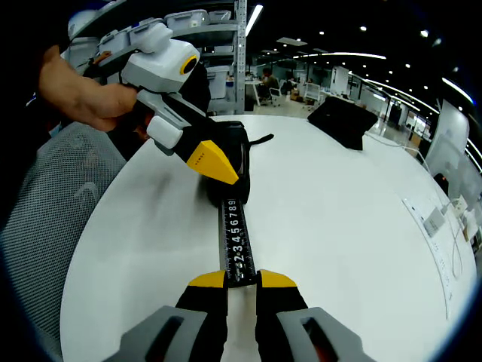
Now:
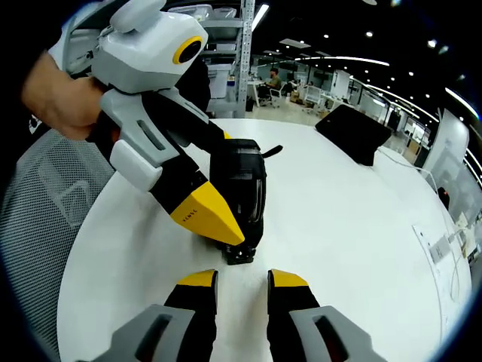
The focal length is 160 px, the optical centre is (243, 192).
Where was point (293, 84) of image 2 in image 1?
[292, 82]
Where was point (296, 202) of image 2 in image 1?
[282, 175]
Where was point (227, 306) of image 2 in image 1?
[218, 251]
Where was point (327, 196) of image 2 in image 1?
[311, 171]
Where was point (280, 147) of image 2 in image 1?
[271, 135]
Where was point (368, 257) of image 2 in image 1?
[352, 221]
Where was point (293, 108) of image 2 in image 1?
[294, 106]
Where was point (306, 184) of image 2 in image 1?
[292, 162]
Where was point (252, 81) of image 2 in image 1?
[252, 80]
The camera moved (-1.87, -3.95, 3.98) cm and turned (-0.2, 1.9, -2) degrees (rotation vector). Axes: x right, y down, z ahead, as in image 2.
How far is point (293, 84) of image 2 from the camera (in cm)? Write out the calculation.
In image 1: (292, 82)
Lens distortion: too large to triangulate
Depth ≈ 418.6 cm
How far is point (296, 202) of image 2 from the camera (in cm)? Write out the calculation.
In image 1: (282, 175)
Lens distortion: small
With the camera's turn undone = (282, 175) rotated by (0.2, -1.9, 2) degrees = (277, 176)
Disparity in y = 176 - 202 = -26 px
Pixels from centre = 176 - 192 = -16 px
Depth = (focal length * move down - pixels from centre * move ahead) / disparity = (160 * (-3.95) - (-16) * 3.98) / (-26) = (-632 - (-63.68)) / (-26) = -568.32 / (-26) = 21.9 cm
